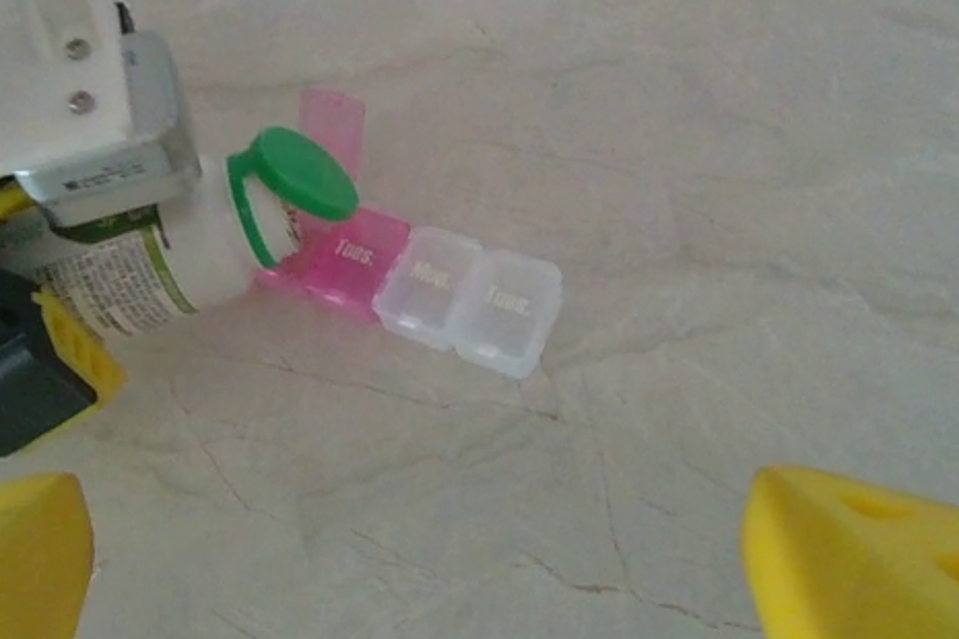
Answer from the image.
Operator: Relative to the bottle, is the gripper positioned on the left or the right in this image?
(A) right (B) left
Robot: A
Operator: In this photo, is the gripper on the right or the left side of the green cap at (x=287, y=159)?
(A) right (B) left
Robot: A
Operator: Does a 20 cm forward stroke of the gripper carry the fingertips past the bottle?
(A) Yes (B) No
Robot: A
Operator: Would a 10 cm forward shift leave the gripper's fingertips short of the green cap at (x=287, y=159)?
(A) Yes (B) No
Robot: A
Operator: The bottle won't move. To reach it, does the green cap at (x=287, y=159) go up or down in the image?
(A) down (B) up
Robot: A
